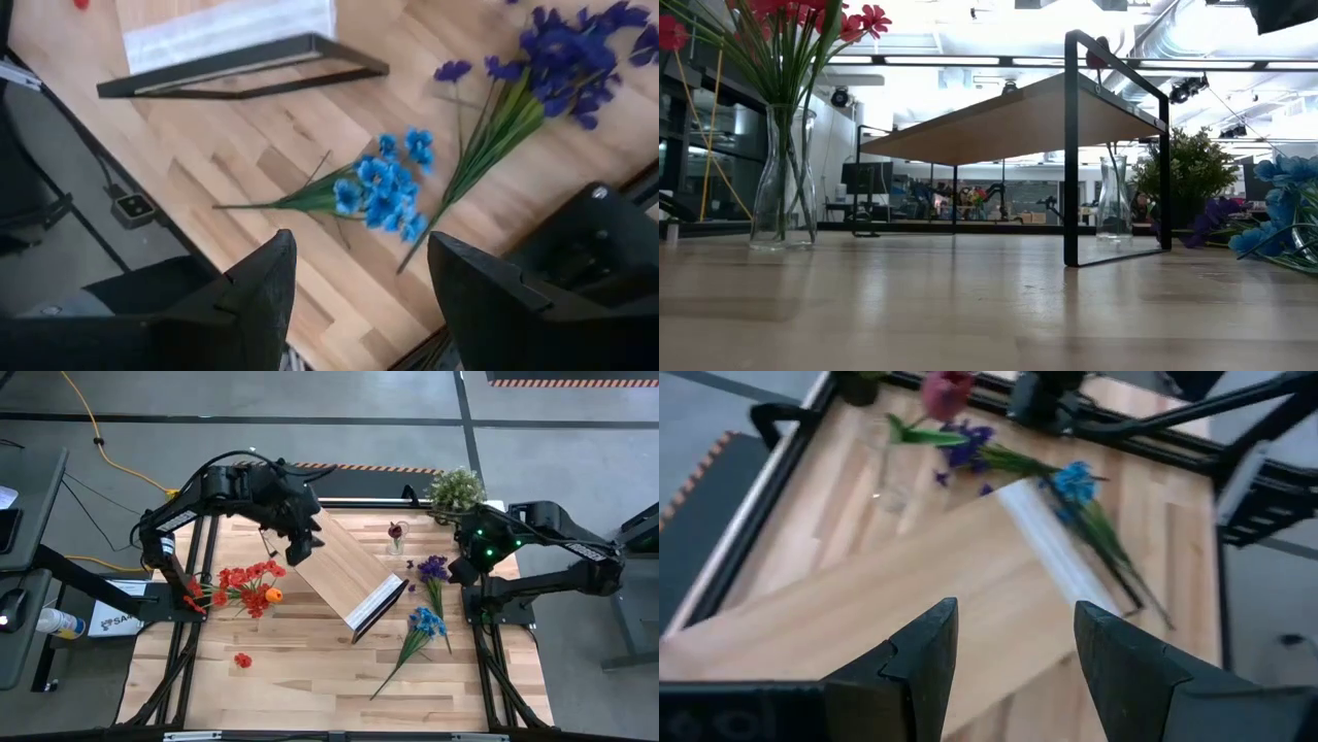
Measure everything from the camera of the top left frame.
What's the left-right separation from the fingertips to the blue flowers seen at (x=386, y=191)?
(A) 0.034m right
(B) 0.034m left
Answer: (A) 0.034m right
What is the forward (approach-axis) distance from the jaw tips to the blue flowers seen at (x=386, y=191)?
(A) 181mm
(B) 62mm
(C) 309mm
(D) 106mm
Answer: (A) 181mm
